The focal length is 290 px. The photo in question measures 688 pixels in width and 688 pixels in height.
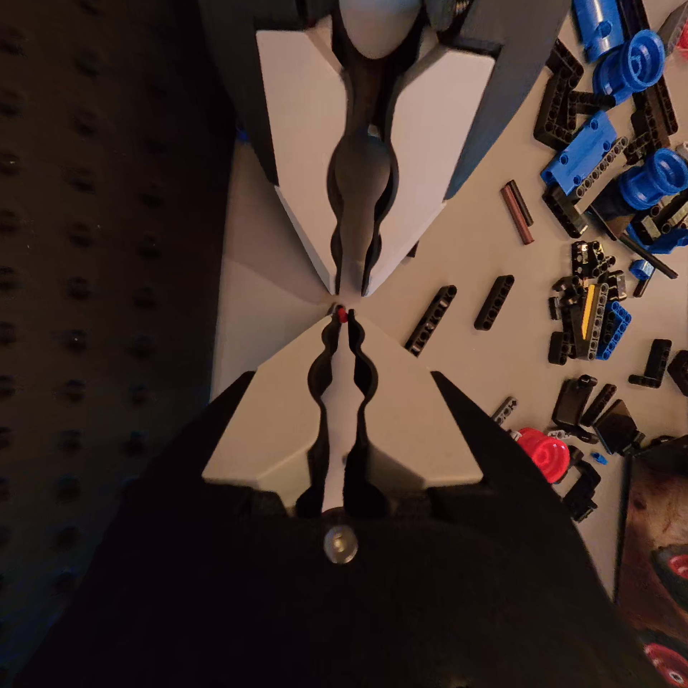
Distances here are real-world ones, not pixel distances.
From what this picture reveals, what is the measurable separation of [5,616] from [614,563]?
0.403 meters

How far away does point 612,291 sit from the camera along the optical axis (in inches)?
8.27

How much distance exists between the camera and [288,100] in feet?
0.286

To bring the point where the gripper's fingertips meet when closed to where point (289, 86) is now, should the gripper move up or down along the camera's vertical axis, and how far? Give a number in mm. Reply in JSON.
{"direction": "up", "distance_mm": 61}

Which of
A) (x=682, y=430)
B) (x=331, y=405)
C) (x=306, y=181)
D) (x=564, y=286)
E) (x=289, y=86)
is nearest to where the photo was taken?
(x=289, y=86)

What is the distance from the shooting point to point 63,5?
10.7 cm

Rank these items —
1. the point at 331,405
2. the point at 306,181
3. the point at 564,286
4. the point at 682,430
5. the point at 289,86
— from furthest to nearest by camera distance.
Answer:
the point at 682,430
the point at 564,286
the point at 331,405
the point at 306,181
the point at 289,86

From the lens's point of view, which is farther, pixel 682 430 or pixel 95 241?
pixel 682 430

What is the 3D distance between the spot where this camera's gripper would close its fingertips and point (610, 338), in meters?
0.201

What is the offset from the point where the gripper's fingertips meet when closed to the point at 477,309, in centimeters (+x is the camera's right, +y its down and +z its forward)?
(8.7, -0.8, 3.7)

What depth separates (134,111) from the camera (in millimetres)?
116

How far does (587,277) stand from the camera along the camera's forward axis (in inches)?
7.98

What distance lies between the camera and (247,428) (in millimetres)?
75

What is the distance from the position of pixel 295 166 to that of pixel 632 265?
258 mm

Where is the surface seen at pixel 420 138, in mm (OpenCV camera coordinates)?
(25, -66, 93)

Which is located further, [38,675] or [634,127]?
[634,127]

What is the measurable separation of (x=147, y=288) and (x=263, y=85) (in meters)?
0.090

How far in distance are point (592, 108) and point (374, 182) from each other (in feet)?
0.516

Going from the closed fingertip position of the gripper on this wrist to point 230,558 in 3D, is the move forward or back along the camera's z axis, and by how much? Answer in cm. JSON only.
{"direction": "back", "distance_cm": 10.5}

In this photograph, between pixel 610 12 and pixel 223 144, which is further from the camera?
pixel 610 12

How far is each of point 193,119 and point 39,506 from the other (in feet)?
0.583

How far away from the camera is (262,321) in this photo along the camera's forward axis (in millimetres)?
157

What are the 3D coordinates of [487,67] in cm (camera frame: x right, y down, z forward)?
(3.9, -7.6, 7.9)

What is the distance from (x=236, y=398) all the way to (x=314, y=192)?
79 millimetres

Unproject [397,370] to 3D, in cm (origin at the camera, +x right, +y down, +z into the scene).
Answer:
(1.8, 0.9, 9.5)

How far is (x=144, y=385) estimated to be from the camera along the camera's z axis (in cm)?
12.8

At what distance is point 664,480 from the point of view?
0.211 metres
